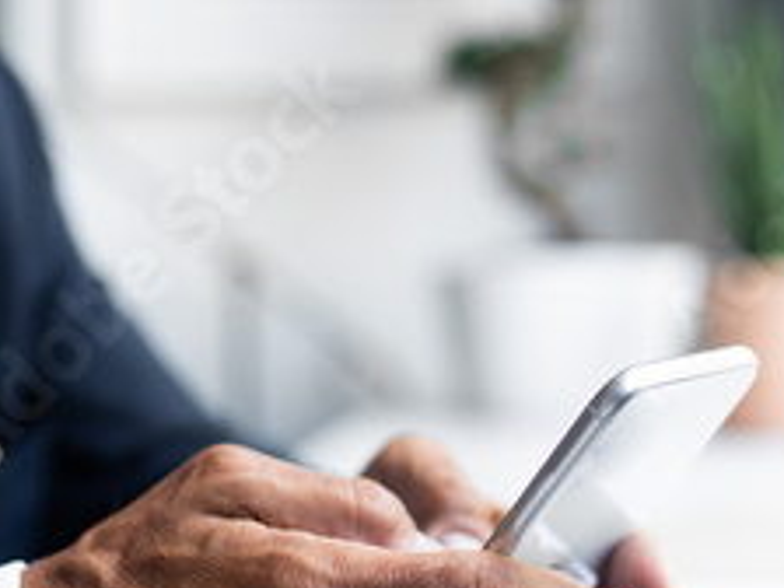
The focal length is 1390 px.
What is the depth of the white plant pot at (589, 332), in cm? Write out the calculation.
Edges: (443, 302), (703, 302)
Physical size ≈ 28.7 cm
Apparent size = 703 − 443 = 260 px
Distance from the camera = focal length × physical size ÷ apparent size = 1390 × 28.7 ÷ 260 = 153.4 cm
